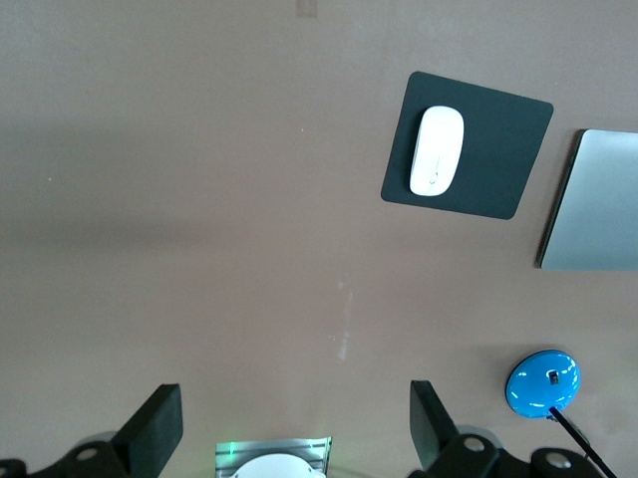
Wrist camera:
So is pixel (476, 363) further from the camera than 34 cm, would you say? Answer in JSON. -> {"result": true}
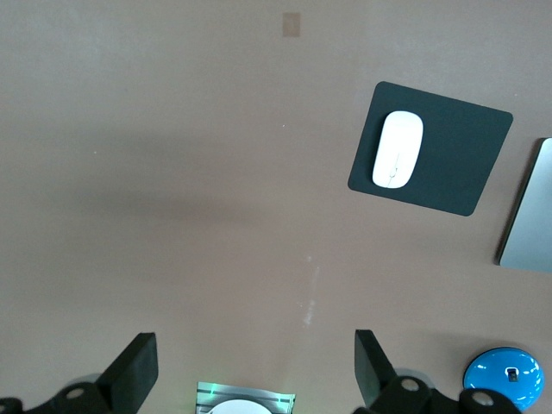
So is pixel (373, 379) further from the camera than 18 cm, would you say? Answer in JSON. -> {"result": false}
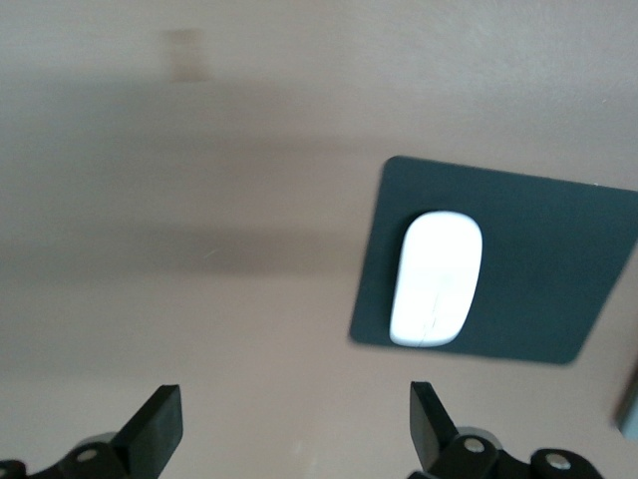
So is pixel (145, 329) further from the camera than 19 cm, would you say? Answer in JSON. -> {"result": true}
